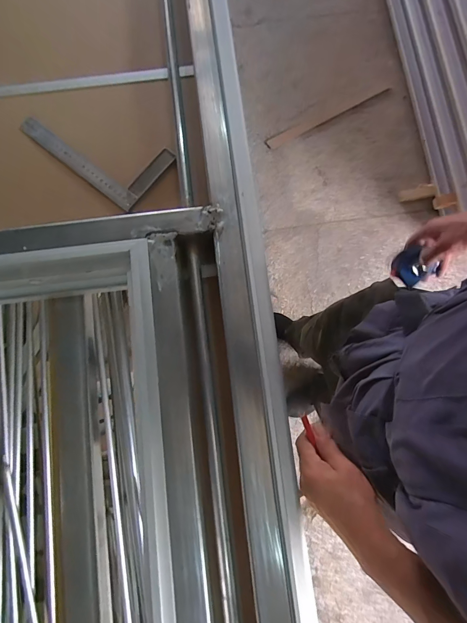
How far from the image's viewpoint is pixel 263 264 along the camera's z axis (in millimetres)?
443

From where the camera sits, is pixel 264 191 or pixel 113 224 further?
pixel 264 191

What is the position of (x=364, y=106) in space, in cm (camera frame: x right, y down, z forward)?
(67.8, -105.9, 162.4)

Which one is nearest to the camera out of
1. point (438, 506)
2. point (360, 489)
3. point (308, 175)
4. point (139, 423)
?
point (438, 506)

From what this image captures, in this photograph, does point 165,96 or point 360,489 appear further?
point 165,96

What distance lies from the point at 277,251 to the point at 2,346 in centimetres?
113.7

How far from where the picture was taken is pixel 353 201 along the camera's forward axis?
1.498 meters

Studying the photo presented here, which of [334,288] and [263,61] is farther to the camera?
[263,61]

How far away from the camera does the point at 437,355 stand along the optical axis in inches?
11.48

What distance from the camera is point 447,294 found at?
0.467m

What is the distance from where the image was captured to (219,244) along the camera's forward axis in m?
0.423

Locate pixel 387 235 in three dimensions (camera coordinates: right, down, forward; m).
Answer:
(0.722, -0.357, 1.474)

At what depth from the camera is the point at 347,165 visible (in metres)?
1.541

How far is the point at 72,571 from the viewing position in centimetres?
45.0

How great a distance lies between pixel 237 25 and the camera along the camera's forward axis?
1.674m

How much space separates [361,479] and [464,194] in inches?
54.98

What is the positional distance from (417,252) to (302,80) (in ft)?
5.101

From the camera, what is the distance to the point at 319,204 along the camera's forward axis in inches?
58.95

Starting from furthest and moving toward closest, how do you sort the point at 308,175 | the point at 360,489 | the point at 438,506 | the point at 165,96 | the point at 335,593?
1. the point at 308,175
2. the point at 335,593
3. the point at 165,96
4. the point at 360,489
5. the point at 438,506

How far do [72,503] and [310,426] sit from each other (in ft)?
1.240

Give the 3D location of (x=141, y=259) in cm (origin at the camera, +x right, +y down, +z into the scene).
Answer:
(-12.2, -6.9, 41.7)

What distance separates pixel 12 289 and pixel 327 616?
5.011 feet

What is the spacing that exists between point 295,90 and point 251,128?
0.299 m
